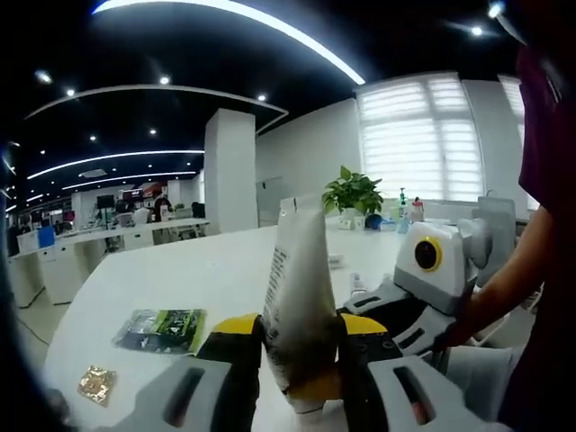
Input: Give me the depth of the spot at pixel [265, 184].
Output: 3.74 m
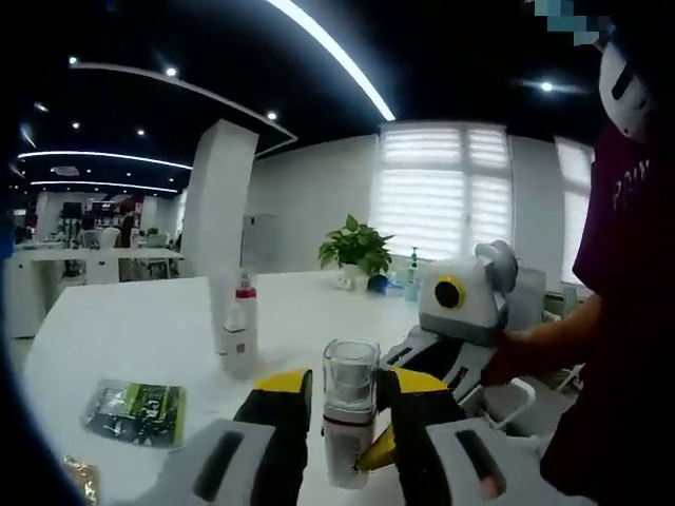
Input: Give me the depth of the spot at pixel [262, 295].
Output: 0.80 m
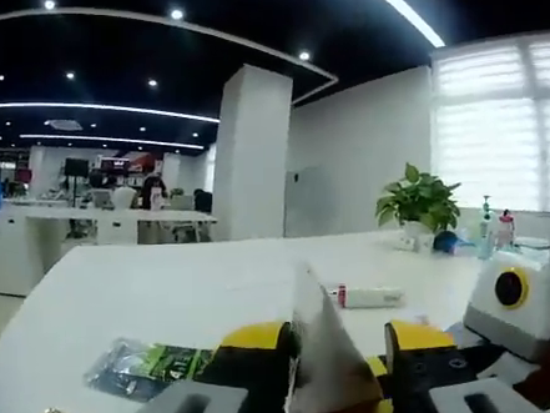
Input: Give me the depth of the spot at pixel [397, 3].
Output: 1.44 m
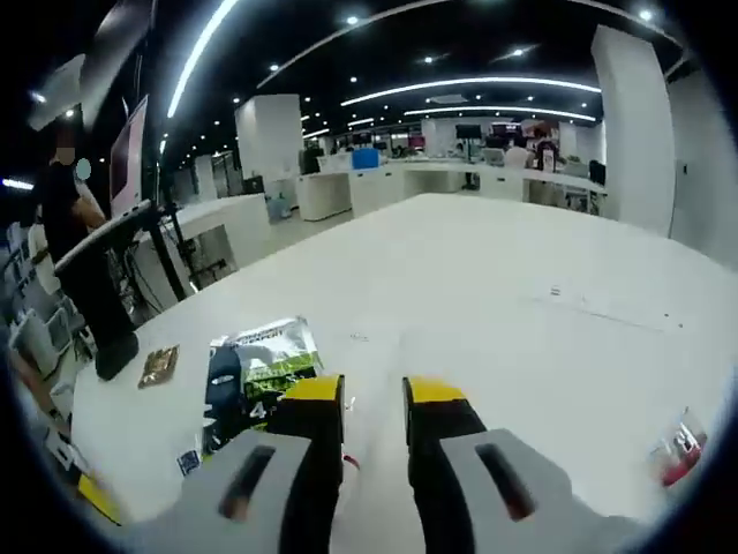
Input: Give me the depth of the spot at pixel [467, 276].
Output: 0.31 m
